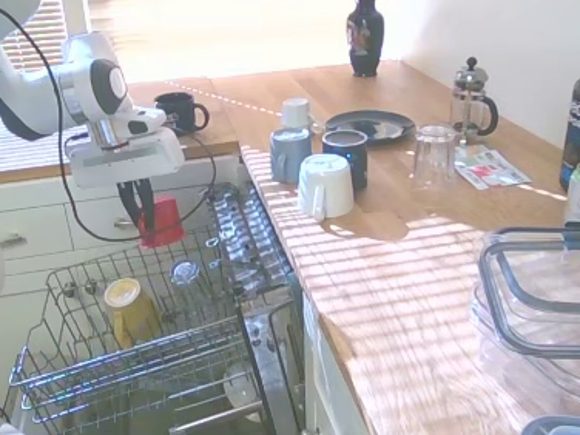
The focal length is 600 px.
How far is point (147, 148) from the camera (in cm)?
100.2
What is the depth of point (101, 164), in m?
1.029
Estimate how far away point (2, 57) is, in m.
0.818
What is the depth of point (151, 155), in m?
1.002
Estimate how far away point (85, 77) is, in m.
0.856
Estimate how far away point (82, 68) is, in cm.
86.2
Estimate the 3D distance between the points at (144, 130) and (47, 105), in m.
0.162
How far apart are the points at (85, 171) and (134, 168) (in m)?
0.093
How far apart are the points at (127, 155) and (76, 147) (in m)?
0.091
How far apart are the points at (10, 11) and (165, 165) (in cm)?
38.4
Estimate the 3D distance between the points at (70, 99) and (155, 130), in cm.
16.2
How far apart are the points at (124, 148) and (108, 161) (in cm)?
3.8
